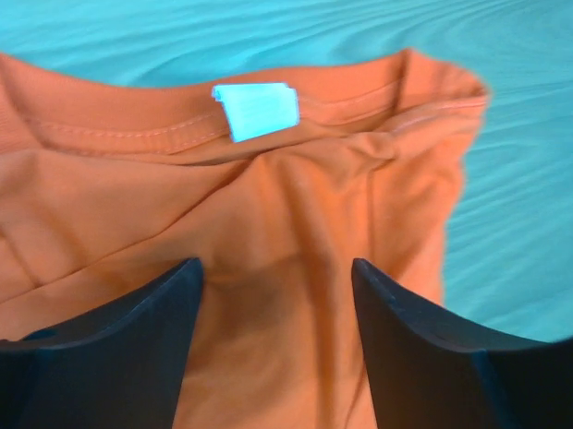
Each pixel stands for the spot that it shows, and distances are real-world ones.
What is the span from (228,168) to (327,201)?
4.9 centimetres

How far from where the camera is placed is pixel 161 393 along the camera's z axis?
0.102 meters

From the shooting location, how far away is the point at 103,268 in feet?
0.452

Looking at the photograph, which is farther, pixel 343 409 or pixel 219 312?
pixel 343 409

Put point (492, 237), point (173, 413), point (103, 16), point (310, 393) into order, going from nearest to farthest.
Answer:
point (173, 413) < point (103, 16) < point (310, 393) < point (492, 237)

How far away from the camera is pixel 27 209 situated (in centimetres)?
12.6

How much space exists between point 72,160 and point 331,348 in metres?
0.140

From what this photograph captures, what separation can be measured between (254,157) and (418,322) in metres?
0.104

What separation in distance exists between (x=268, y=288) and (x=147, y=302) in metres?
0.077

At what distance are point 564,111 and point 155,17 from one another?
0.270 m

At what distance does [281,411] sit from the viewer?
6.84 inches

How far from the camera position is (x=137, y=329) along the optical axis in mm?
86

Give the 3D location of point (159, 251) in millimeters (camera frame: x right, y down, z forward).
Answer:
(-51, 15, 145)

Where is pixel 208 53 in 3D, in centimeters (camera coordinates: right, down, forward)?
(-3.3, -6.8, 15.2)

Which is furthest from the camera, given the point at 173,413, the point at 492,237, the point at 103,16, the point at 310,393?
the point at 492,237

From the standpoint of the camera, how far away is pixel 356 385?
0.623ft

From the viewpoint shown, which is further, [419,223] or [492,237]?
[492,237]

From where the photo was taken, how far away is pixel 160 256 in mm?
146

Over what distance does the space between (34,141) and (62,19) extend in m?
0.046

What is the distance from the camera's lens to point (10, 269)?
0.420ft

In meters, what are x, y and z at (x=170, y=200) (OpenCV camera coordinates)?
(-0.046, -0.005, 0.145)

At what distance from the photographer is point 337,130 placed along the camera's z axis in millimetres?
175

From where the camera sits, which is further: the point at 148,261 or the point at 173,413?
the point at 148,261
